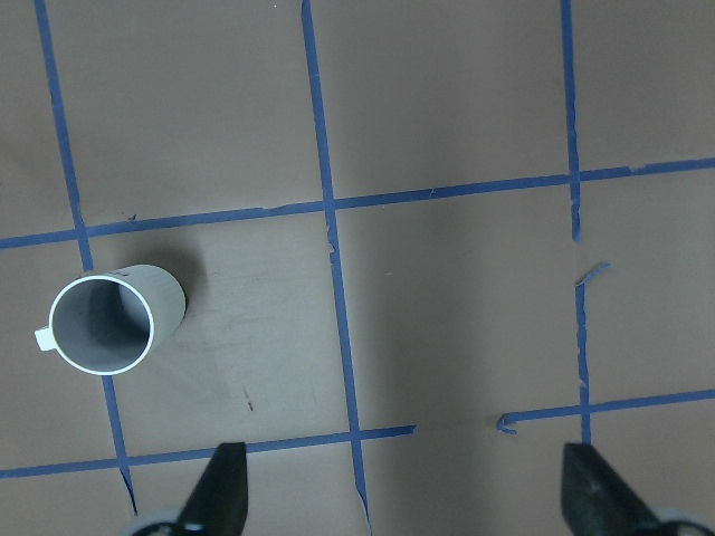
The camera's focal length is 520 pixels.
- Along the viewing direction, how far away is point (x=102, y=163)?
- The depth is 49.2 centimeters.
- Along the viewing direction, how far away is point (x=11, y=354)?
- The depth is 51.6 centimeters.
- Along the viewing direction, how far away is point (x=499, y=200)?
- The depth is 50.7 centimeters.
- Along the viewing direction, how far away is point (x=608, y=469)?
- The depth is 12.7 centimeters.
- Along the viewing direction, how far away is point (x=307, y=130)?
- The depth is 49.3 centimeters.
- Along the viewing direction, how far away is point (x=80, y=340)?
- The depth is 44.8 centimeters.
